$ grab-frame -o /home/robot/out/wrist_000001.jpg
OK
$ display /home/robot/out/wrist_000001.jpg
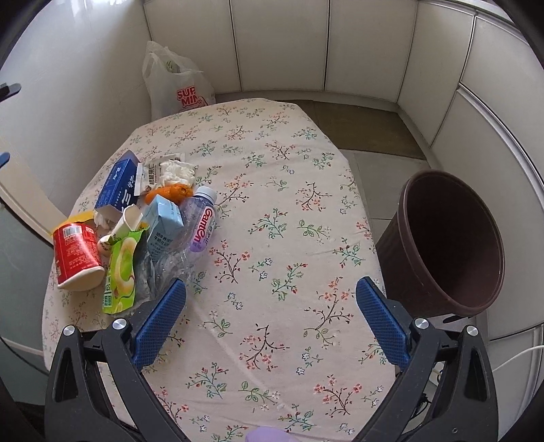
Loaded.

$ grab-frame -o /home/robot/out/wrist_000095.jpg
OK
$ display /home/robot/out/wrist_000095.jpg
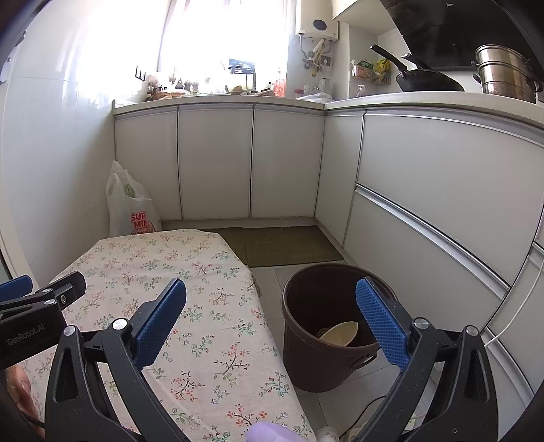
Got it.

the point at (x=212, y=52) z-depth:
125.4 cm
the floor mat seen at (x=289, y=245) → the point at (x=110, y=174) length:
105.5 cm
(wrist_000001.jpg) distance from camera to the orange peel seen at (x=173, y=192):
26.2 cm
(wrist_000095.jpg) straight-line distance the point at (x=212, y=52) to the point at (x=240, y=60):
42.4 cm
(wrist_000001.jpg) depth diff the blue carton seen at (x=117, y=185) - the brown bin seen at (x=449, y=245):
-7.9 cm
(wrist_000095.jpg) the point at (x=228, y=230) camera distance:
124.8 cm
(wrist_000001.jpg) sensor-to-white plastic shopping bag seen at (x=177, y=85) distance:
65.8 cm
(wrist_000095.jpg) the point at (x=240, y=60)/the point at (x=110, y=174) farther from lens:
the point at (x=240, y=60)
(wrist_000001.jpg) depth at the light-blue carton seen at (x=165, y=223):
20.3 cm
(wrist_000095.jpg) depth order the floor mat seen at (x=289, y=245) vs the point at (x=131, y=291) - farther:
the floor mat seen at (x=289, y=245)
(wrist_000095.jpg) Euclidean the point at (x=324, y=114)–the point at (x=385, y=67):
71.0 cm
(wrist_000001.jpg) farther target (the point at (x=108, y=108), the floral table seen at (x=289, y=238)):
the point at (x=108, y=108)
